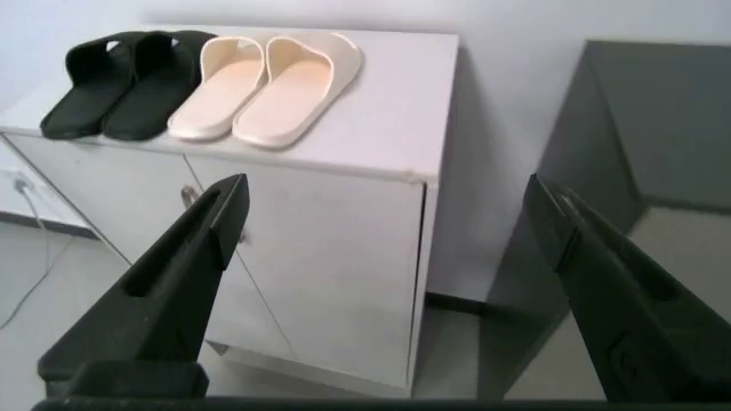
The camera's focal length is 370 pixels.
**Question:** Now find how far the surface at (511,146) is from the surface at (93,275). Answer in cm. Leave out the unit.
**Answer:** 121.2

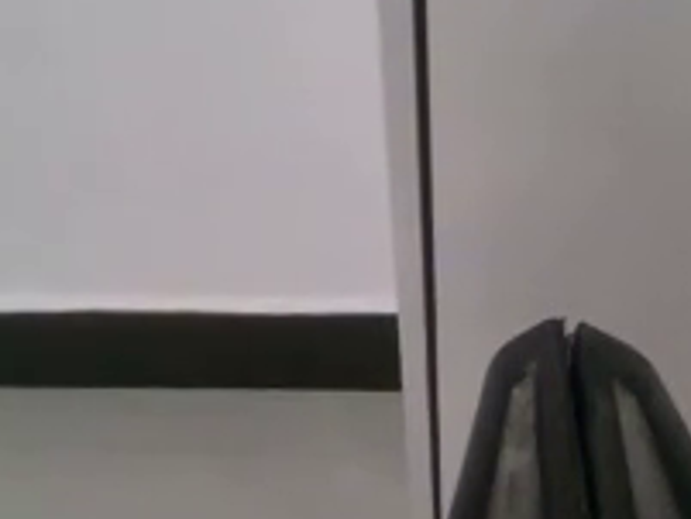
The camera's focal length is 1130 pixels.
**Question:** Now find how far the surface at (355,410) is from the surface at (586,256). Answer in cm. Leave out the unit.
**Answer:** 39.7

